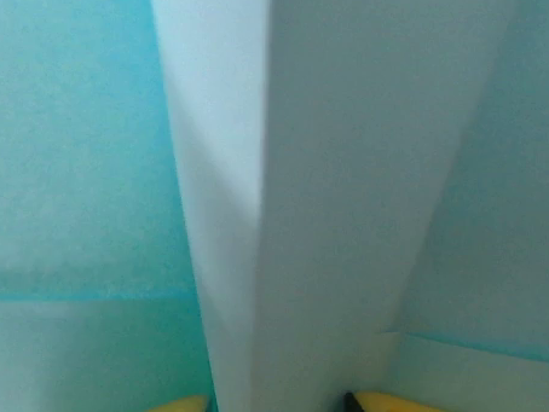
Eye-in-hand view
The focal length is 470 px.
Q: please estimate depth for the paper at pixel (305, 187)
Give it in cm. Format: JSON
A: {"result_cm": 7.8}
Q: please estimate depth for the spot at pixel (140, 106)
Give it in cm. Format: JSON
A: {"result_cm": 9.1}
Q: please estimate depth for the spot at pixel (306, 112)
Give it in cm. Format: JSON
A: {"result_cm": 7.6}
Q: please estimate depth for the spot at pixel (431, 145)
Give it in cm. Format: JSON
A: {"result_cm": 8.5}
Q: please estimate depth for the spot at pixel (536, 387)
Give it in cm. Format: JSON
A: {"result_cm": 8.7}
Q: please estimate depth for the spot at pixel (501, 225)
Give it in cm. Format: JSON
A: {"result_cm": 8.7}
Q: Say the depth of the spot at pixel (478, 105). Give it in cm. Format: JSON
A: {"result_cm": 8.5}
Q: Range to the spot at pixel (330, 163), in cm? Format: JSON
A: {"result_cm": 7.9}
